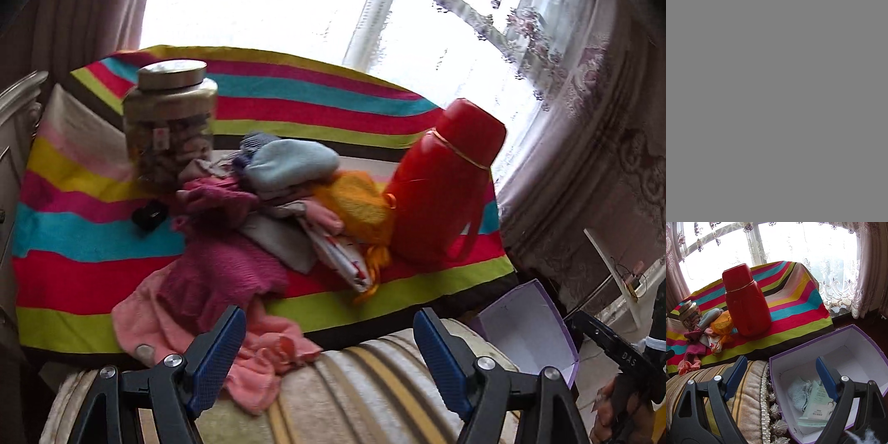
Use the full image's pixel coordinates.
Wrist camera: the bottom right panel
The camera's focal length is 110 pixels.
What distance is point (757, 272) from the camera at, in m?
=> 0.624 meters
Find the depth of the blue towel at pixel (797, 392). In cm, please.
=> 25.8 centimeters
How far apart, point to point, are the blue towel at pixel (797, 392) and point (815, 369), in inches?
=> 4.0 inches
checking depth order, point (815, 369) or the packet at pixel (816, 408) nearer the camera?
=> The packet at pixel (816, 408)
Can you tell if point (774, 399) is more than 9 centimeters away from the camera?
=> Yep
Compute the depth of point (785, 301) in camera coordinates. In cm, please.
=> 47.7 centimeters
